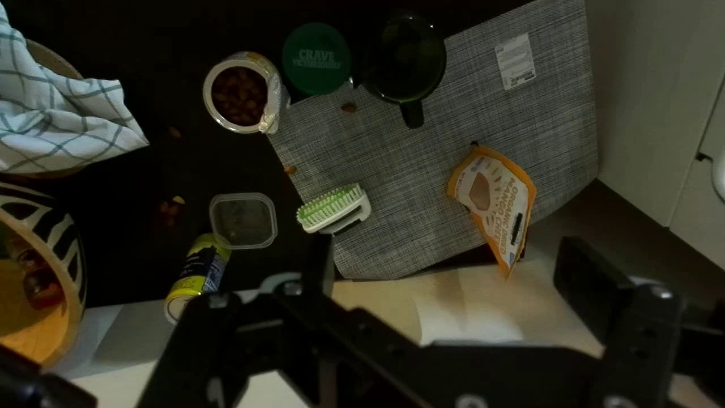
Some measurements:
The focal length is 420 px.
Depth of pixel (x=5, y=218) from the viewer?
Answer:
42.1 cm.
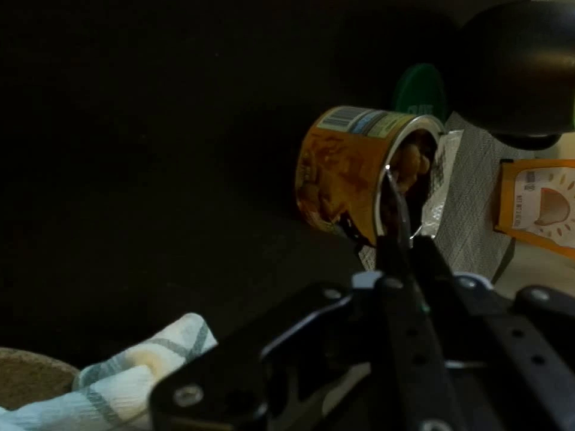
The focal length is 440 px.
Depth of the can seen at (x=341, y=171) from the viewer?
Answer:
24.1 cm.
